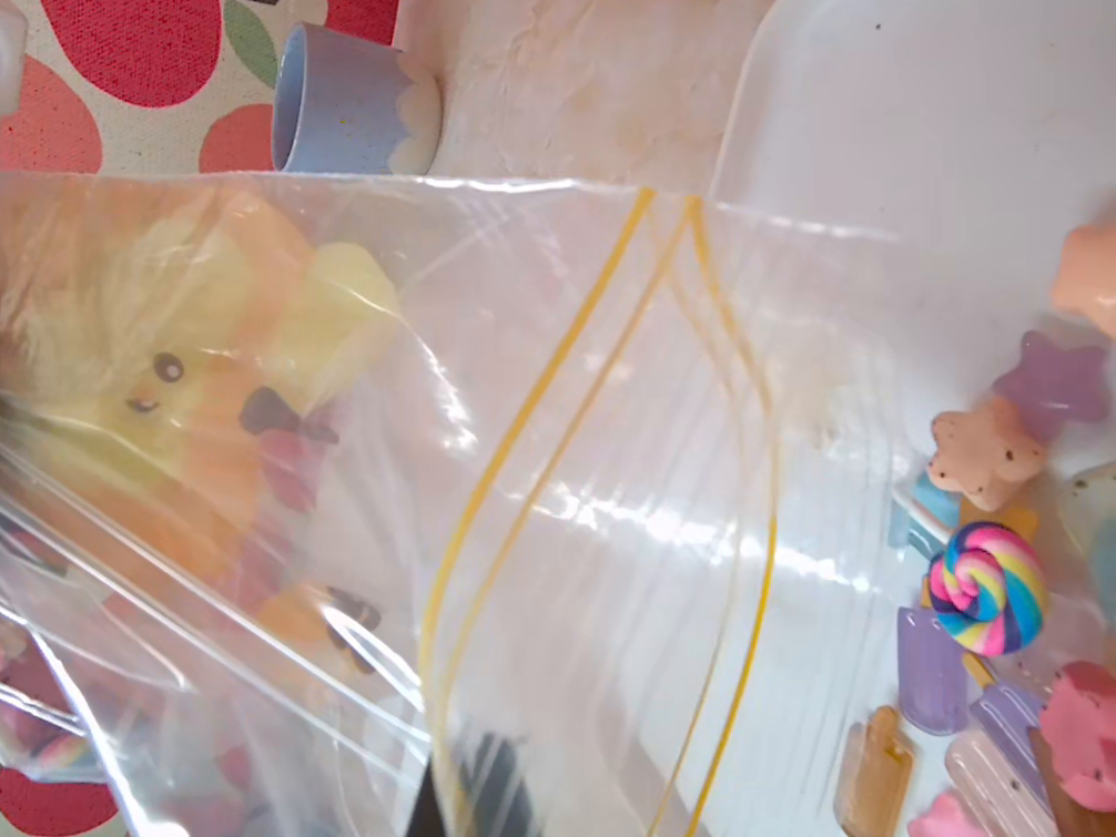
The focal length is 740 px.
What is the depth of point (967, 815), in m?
0.17
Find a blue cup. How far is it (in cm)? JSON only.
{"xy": [358, 102], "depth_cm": 44.7}
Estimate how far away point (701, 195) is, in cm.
26.6
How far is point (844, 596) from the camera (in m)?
0.20
